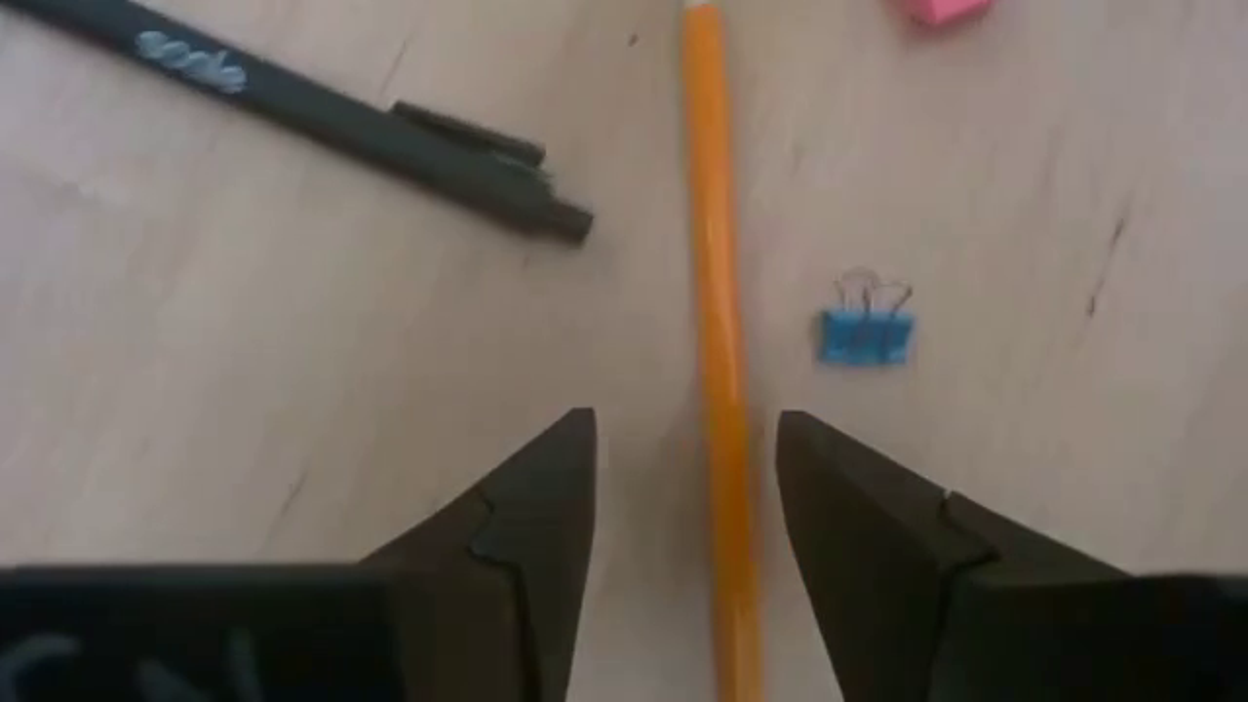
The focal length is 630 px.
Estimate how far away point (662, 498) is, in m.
0.111
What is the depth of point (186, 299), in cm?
10.8
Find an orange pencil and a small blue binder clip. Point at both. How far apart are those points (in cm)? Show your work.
Orange pencil: at (716, 293), depth ~ 10.9 cm
Small blue binder clip: at (862, 332), depth ~ 11.2 cm
Gap in the image plane ~ 2.7 cm
Depth gap = 11.2 - 10.9 = 0.3 cm
Total distance = sqrt(gap in the image plane**2 + depth gap**2) = sqrt(2.7**2 + 0.3**2) = 2.7 cm
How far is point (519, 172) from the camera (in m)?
0.109
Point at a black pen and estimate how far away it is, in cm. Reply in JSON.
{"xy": [334, 114], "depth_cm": 10.5}
